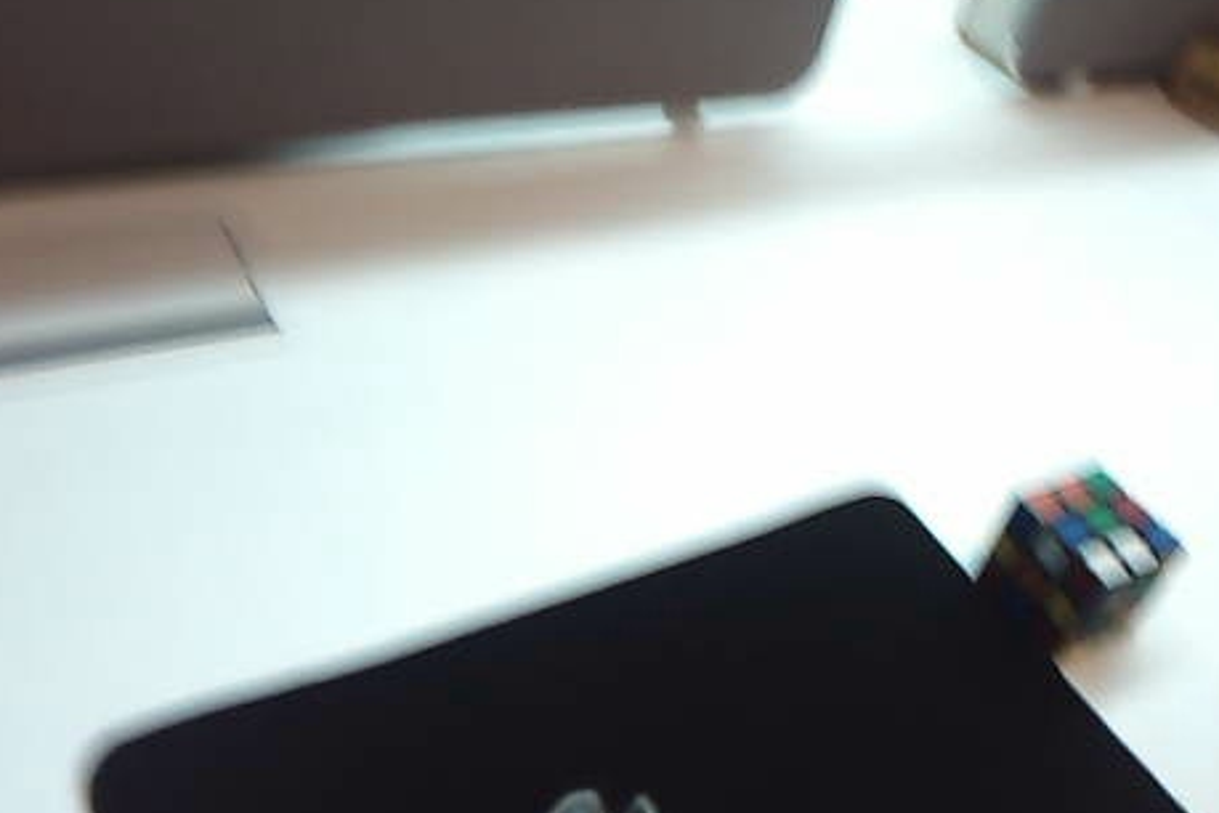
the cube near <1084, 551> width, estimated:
6.7 cm.
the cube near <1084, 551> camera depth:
51.6 cm.
